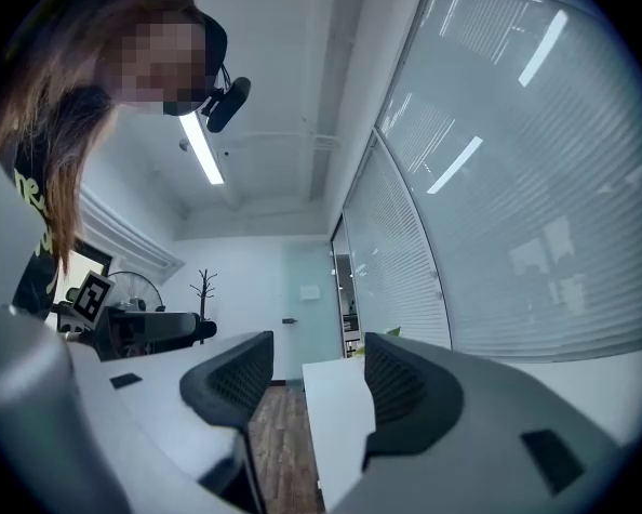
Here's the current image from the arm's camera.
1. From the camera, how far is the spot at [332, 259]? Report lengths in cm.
273 centimetres
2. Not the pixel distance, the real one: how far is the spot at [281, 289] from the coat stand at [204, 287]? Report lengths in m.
1.11 metres
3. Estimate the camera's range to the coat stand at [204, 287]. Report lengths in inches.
75 inches
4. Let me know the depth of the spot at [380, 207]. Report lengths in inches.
46 inches
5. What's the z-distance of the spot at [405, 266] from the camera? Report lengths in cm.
92 centimetres
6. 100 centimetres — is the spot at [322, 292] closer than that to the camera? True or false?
False
